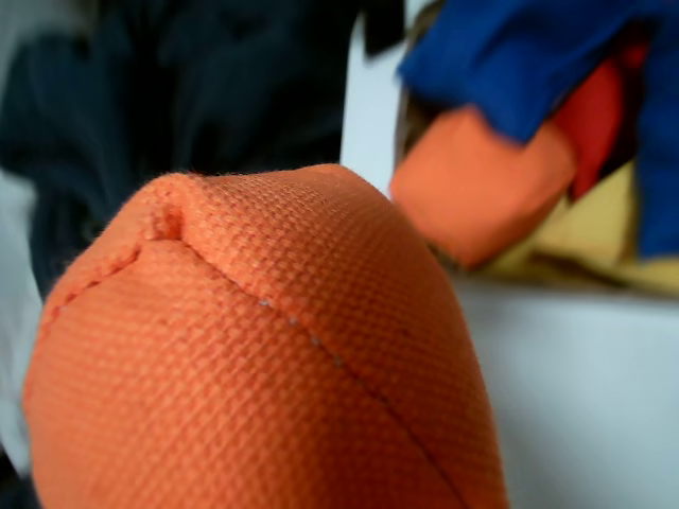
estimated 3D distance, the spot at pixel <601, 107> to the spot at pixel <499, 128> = 4.4 centimetres
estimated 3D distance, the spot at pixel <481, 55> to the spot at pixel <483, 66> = 0.4 centimetres
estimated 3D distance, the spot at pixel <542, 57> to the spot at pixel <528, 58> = 0.6 centimetres
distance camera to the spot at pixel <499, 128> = 15.5 centimetres
